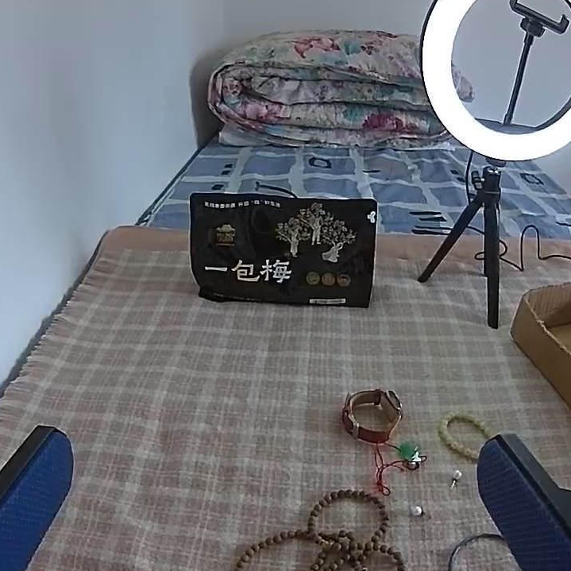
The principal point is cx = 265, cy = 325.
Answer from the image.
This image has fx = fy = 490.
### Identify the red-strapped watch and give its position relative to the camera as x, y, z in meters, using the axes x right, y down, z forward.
[0.116, 0.107, 0.473]

